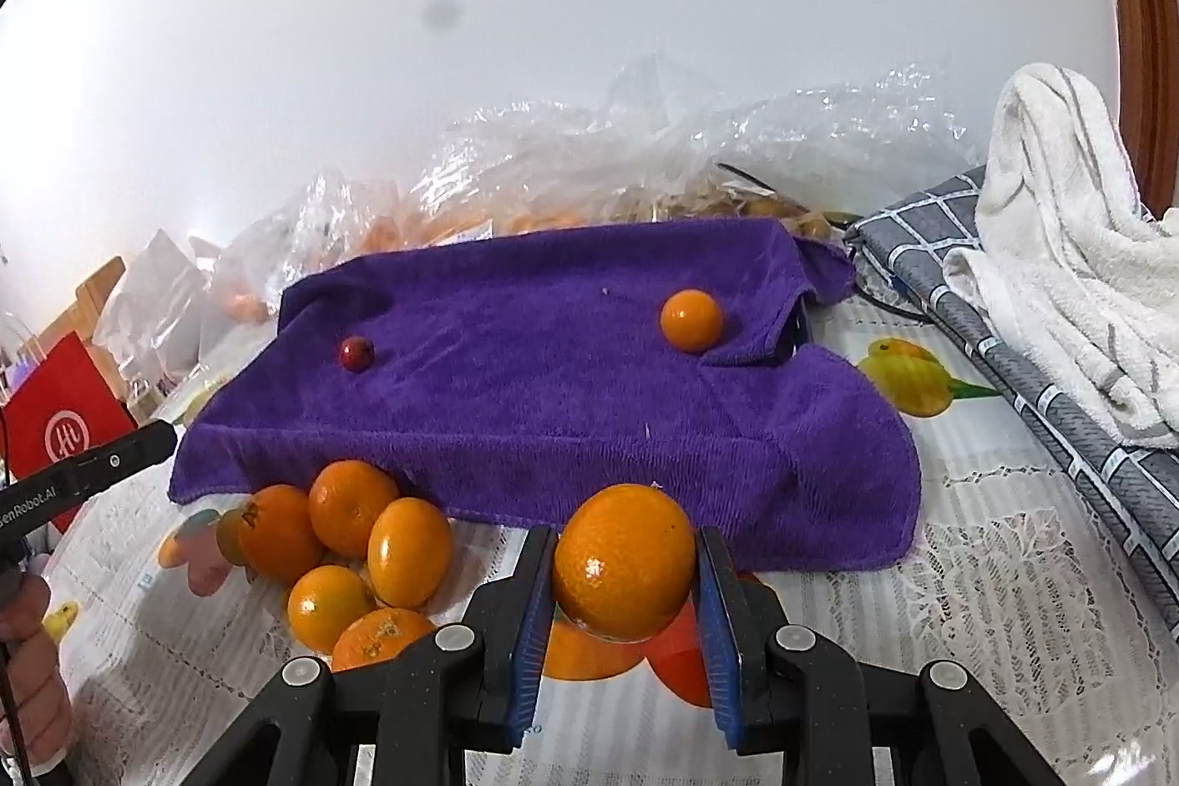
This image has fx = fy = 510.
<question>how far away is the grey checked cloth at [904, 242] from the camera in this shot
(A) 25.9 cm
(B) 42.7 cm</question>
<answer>A</answer>
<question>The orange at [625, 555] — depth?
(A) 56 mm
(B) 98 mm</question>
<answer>B</answer>
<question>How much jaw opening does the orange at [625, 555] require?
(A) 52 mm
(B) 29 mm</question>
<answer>B</answer>
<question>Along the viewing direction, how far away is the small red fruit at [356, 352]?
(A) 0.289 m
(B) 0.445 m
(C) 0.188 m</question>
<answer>A</answer>
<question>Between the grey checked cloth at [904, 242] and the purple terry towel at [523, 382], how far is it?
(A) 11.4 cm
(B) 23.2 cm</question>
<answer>B</answer>
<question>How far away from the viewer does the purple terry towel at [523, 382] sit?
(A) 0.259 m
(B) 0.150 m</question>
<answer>A</answer>
